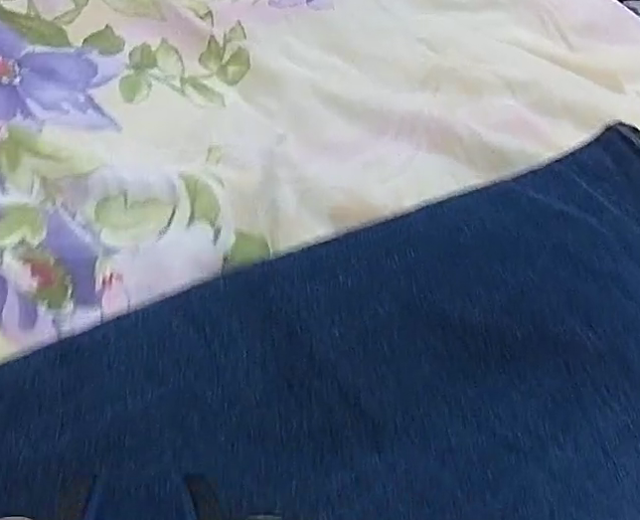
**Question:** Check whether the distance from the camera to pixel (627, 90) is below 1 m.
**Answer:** Yes.

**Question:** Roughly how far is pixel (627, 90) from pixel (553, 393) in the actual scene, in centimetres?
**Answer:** 35.8

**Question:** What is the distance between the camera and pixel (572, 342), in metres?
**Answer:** 0.282

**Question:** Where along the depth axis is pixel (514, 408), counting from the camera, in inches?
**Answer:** 10.1

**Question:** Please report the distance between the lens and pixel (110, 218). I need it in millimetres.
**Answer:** 299

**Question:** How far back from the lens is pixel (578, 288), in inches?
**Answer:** 11.8

